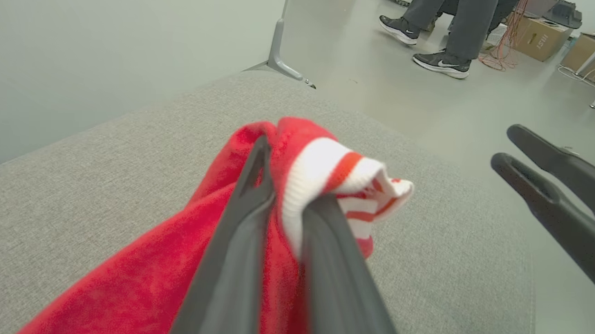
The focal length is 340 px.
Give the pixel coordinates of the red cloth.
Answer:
(128, 310)

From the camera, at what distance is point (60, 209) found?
0.306m

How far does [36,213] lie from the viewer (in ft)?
0.967

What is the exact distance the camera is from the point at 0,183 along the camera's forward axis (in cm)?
30.6

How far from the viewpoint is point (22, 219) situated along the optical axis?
28.6cm

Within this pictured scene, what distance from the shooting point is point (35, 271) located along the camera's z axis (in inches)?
10.14

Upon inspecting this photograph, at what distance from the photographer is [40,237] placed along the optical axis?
11.00 inches

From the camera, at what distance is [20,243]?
0.883 ft

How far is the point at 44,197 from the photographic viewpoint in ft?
1.013
